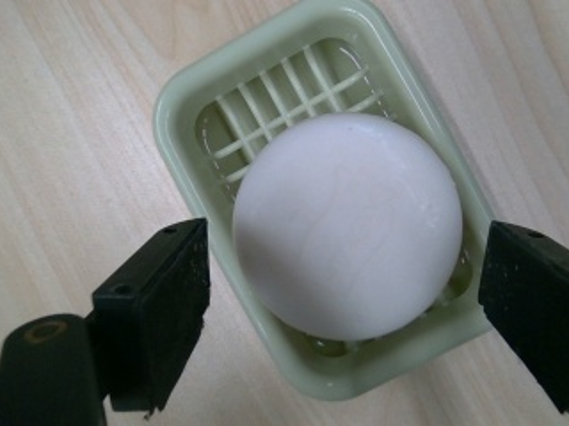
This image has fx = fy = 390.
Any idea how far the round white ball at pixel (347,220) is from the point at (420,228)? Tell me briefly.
Close to 20 millimeters.

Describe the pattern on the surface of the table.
Light wood grain

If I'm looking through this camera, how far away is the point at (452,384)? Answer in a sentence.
It's 154 millimeters away.

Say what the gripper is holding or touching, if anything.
The gripper doesn't appear to be holding anything; its jaws are open.

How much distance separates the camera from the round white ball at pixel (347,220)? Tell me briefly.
104 millimeters from the camera.

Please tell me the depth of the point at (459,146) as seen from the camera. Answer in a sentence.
It's 148 millimeters away.

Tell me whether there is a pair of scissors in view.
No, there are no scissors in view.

